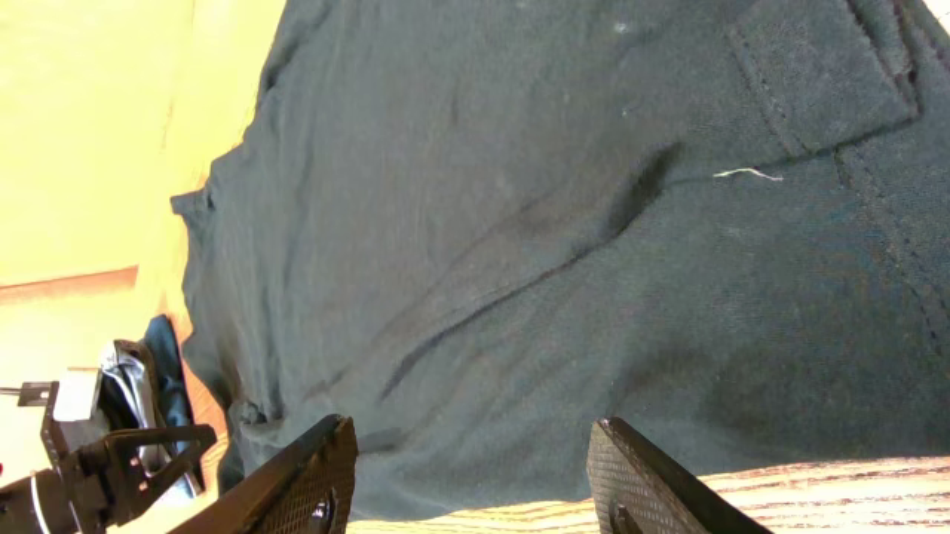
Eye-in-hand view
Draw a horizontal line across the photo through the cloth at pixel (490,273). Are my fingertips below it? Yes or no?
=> yes
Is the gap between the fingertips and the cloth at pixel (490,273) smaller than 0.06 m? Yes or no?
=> no
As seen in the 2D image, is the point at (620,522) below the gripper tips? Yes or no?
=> yes
